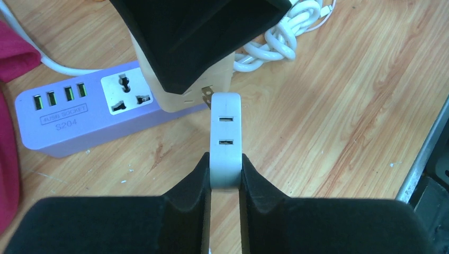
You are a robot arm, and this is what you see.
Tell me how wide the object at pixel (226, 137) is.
1.6 centimeters.
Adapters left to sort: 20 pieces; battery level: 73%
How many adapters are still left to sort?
20 pieces
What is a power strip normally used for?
It is used to supply electricity to several devices from one wall outlet.
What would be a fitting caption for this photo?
A black gripper holds a small white block with two slots above a wooden surface.
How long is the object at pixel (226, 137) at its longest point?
5.3 centimeters.
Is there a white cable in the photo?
Yes, a white cable can be seen in the photo.
